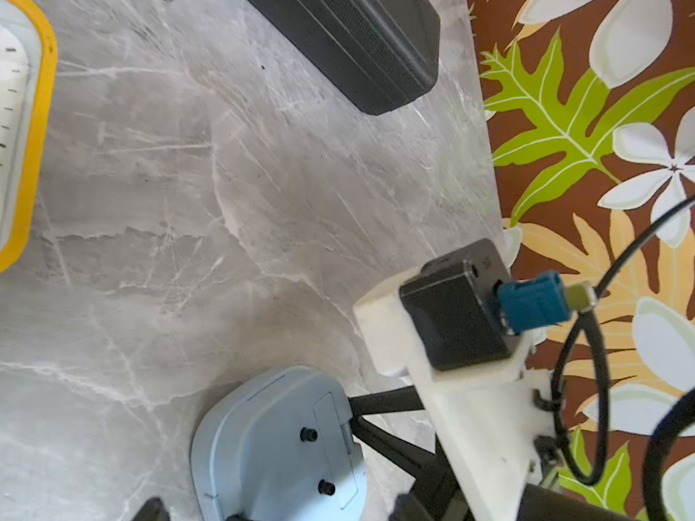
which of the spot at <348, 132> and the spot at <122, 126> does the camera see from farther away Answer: The spot at <348, 132>.
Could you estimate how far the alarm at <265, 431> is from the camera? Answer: 20.0 centimetres.
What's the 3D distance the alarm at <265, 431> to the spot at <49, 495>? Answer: 9.3 centimetres.
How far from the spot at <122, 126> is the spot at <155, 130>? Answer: 1.8 centimetres.
